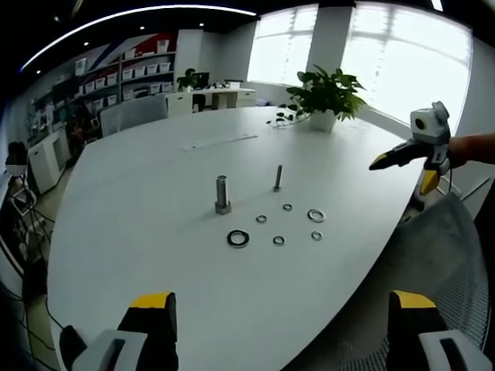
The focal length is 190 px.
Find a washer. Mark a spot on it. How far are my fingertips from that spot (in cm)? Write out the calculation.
Where the fingertips would meet: at (281, 301), depth ≈ 11.6 cm
Washer: at (237, 233), depth ≈ 30.0 cm
Ahead = object depth - fingertip depth = 30.0 - 11.6 = 18.4 cm
Right of the fingertips ≈ -6.6 cm
Down from the fingertips ≈ -2.6 cm
Distance = √(ahead² + right² + down²) = √(18.4² + (-6.6)² + (-2.6)²) = 19.7 cm
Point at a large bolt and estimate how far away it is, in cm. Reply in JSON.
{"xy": [221, 204], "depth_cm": 32.1}
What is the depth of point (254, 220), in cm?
32.9
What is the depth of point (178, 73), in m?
3.06
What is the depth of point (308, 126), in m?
0.96
